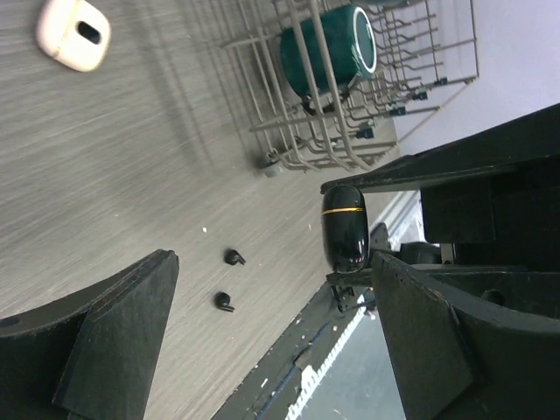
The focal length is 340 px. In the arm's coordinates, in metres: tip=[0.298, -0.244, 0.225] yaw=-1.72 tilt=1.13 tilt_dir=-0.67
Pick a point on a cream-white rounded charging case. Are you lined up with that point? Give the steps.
Cream-white rounded charging case: pixel (73, 30)
Going straight down, the gripper lands at: (96, 238)
Error right in the image ≈ -0.029 m
Error up in the image ≈ 0.156 m
Image right, in the arm's axes = (cos(yaw), sin(yaw)) = (cos(-1.72), sin(-1.72)) = (-0.149, -0.989)
Image up, in the arm's axes = (-sin(yaw), cos(yaw)) = (0.989, -0.149)
Move = error right · image right + error up · image up = -0.029 · (-0.149, -0.989) + 0.156 · (0.989, -0.149) = (0.159, 0.005) m
Goal = tip + move = (0.298, -0.244) + (0.159, 0.005) = (0.457, -0.239) m
Distance to move = √(0.159² + 0.005²) = 0.159 m
Lined up (within 0.02 m)? 0.159 ≥ 0.02, so no
